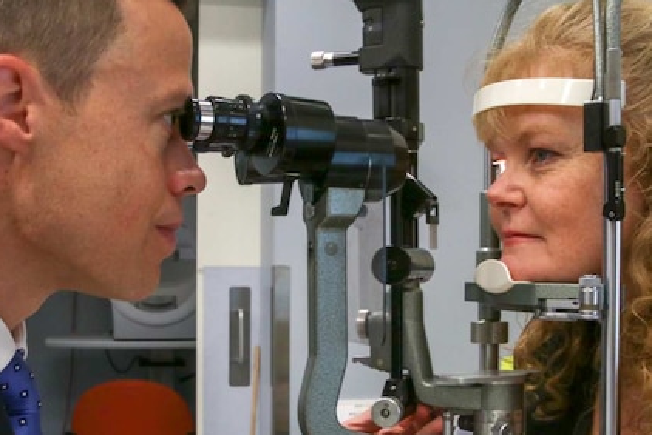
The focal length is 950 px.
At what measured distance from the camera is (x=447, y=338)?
2896 mm

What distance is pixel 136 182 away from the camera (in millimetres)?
1069

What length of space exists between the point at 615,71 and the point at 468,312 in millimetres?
1913

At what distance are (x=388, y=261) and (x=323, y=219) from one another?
0.10 m

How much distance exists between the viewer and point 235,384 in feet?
10.3

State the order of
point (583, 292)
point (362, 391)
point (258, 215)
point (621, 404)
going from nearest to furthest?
point (583, 292)
point (621, 404)
point (362, 391)
point (258, 215)

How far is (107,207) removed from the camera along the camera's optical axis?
3.50ft

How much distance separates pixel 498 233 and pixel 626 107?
0.74ft

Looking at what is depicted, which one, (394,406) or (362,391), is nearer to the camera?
(394,406)

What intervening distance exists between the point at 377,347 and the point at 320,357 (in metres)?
0.10

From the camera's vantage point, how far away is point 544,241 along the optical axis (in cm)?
119

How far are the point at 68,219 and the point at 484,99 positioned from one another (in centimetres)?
53

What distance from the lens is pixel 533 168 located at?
1.20m

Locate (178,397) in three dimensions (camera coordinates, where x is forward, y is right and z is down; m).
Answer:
(4.03, -0.63, 0.76)

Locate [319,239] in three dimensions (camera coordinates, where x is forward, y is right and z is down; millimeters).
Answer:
(1066, -7, 26)

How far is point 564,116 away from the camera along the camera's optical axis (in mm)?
1161

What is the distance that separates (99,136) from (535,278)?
0.55 m

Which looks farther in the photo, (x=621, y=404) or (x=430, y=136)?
(x=430, y=136)

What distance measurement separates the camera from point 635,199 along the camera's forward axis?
1.21m

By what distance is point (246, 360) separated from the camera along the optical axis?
124 inches

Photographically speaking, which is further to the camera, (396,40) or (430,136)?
(430,136)

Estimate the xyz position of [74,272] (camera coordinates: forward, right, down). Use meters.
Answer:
(1.13, -0.29, 0.07)

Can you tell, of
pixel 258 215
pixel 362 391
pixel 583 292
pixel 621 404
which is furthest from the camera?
pixel 258 215
